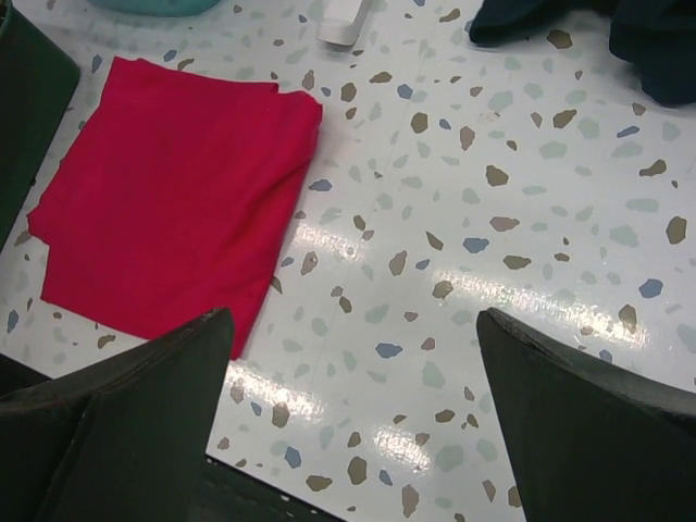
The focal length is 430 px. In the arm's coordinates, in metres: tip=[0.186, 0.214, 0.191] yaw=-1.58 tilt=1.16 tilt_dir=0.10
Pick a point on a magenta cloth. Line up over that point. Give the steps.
Magenta cloth: at (174, 207)
Spot straight below the gripper: (414, 355)
Offset right in the image ≈ -0.200 m
Offset up in the image ≈ 0.126 m
Image right, in the arm's axes = (cos(yaw), sin(yaw)) = (cos(-1.58), sin(-1.58)) = (-0.009, -1.000)
Image up, in the arm's axes = (-sin(yaw), cos(yaw)) = (1.000, -0.009)
Move = offset right × image right + offset up × image up = -0.200 × (-0.009, -1.000) + 0.126 × (1.000, -0.009) = (0.128, 0.199) m
Goal = tip + move = (0.186, 0.214) + (0.128, 0.199) = (0.314, 0.413) m
Length of the move = √(0.128² + 0.199²) = 0.237 m
Lined up before moving (within 0.02 m)? 0.237 ≥ 0.02, so no
